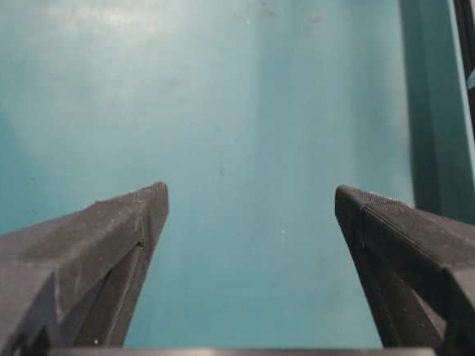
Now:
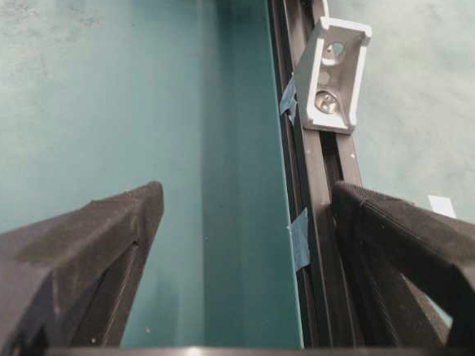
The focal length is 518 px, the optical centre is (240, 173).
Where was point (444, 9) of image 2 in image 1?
out of view
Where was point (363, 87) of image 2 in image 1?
out of view
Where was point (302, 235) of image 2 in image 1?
out of view
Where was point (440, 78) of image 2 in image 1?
out of view
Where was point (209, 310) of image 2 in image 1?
hidden
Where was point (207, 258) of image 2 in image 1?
[416, 193]
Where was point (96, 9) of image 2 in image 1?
[317, 8]
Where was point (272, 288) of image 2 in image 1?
[462, 215]
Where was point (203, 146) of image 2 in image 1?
[406, 113]
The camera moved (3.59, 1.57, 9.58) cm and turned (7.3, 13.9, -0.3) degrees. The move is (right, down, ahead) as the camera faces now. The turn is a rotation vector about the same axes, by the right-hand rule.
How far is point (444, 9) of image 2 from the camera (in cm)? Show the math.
In image 1: out of view, so can't triangulate
Estimated depth ~ 32.9 cm
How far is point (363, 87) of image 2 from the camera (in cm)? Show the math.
In image 1: out of view, so can't triangulate
Estimated depth ~ 26.1 cm
